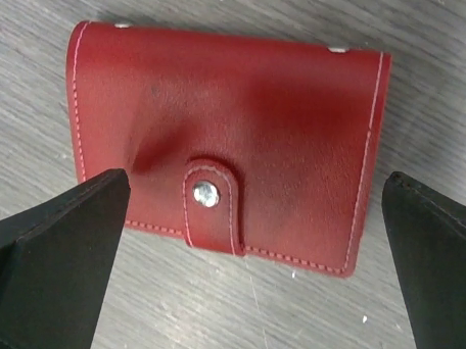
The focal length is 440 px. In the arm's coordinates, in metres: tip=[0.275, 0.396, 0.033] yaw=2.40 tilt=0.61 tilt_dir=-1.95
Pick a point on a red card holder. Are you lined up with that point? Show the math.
Red card holder: pixel (234, 119)
Going straight down, the gripper lands at: (251, 181)
Gap right in the image ≈ -0.004 m
Gap up in the image ≈ 0.024 m
Image right, in the arm's axes = (cos(yaw), sin(yaw)) = (cos(2.40), sin(2.40)) = (-0.737, 0.675)
Image up, in the arm's axes = (-sin(yaw), cos(yaw)) = (-0.675, -0.737)
Move = gap right · image right + gap up · image up = -0.004 · (-0.737, 0.675) + 0.024 · (-0.675, -0.737) = (-0.013, -0.020) m
Target = tip + move = (0.275, 0.396) + (-0.013, -0.020) = (0.262, 0.376) m
Distance to move = √((-0.013)² + (-0.020)²) = 0.024 m
Lined up (within 0.02 m)? 0.024 ≥ 0.02, so no
